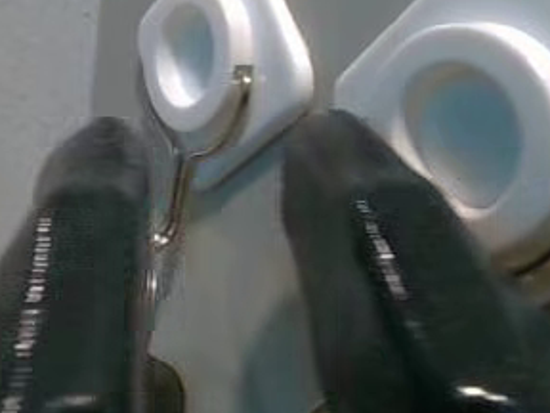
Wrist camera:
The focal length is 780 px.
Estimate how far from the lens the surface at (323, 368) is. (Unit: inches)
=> 3.5 in
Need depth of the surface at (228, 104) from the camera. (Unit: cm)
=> 13.4 cm
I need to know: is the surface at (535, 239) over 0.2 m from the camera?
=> no
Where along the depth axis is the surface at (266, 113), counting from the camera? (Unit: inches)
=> 5.2 in
